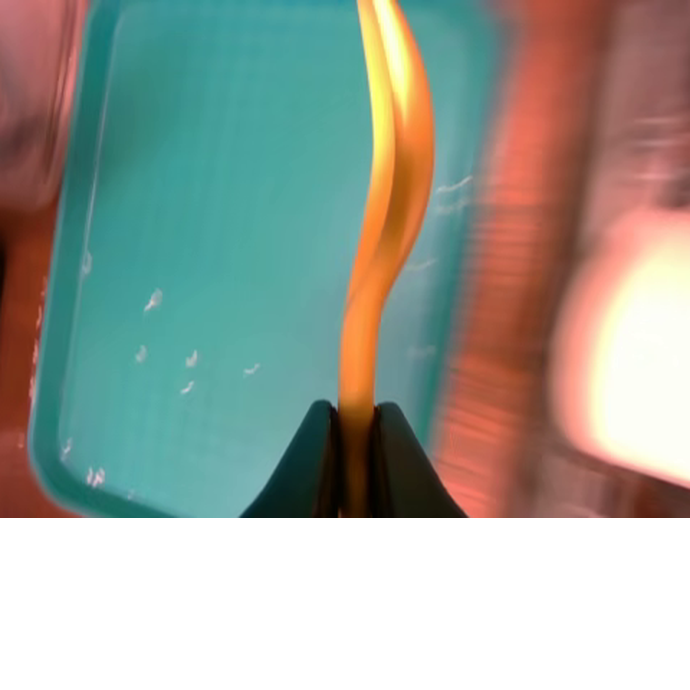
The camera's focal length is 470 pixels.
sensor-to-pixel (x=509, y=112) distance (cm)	28.3
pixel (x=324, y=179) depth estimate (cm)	31.3
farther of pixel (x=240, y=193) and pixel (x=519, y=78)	pixel (x=240, y=193)
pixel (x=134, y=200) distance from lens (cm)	35.2
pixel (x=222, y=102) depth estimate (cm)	33.2
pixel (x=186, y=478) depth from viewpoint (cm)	34.7
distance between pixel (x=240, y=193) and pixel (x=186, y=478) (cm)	21.4
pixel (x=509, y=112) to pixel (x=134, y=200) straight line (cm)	27.2
